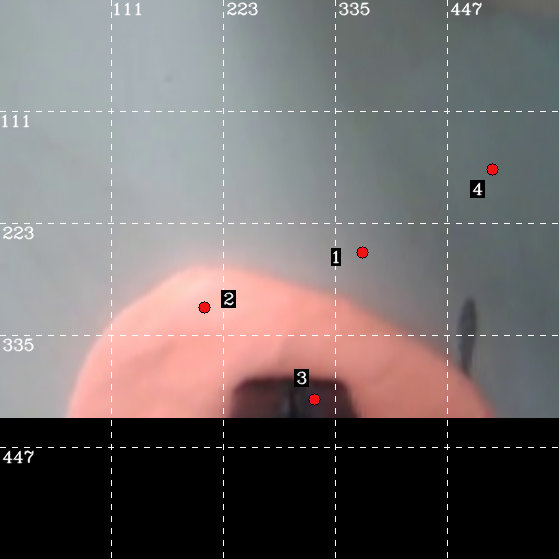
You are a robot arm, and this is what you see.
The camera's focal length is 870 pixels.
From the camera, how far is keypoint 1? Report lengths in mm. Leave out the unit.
112
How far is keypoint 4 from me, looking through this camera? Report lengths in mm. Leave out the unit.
110
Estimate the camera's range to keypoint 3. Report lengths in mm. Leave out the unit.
107
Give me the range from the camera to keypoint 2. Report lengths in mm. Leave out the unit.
110
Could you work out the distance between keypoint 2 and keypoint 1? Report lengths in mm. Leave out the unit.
21
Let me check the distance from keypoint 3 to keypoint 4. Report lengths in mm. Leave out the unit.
36
